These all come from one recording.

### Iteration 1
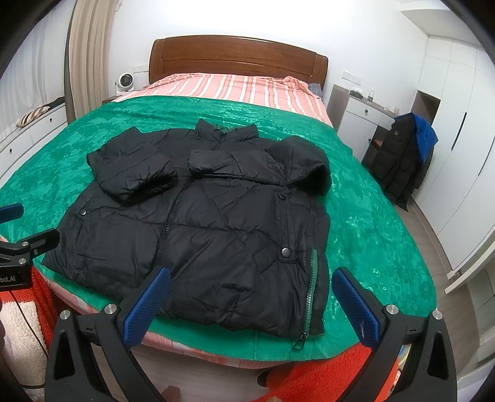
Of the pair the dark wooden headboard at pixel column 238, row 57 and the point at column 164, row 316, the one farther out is the dark wooden headboard at pixel column 238, row 57.
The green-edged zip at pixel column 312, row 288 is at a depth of 23.2 centimeters.

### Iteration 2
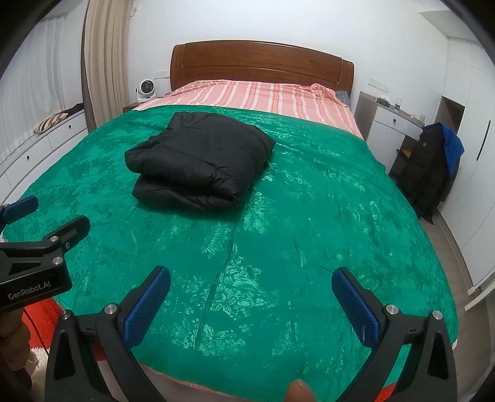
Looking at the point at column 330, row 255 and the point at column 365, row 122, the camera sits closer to the point at column 330, row 255.
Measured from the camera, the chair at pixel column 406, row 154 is 133.1 centimeters away.
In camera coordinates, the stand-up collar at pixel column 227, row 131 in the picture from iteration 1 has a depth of 59.3 centimeters.
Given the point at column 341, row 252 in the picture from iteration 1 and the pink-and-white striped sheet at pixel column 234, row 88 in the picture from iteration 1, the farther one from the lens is the pink-and-white striped sheet at pixel column 234, row 88 in the picture from iteration 1.
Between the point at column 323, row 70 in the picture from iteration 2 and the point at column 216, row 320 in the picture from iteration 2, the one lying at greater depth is the point at column 323, row 70 in the picture from iteration 2.
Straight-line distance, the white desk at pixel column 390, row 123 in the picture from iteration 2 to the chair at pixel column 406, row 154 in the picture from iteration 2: 36.0 centimeters.
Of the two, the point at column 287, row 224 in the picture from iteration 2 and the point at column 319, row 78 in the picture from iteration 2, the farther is the point at column 319, row 78 in the picture from iteration 2.
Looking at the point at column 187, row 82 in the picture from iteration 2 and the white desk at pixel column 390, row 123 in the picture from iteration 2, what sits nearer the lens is the white desk at pixel column 390, row 123 in the picture from iteration 2.
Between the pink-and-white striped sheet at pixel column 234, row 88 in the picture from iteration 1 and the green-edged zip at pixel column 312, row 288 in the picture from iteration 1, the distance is 162.7 centimeters.
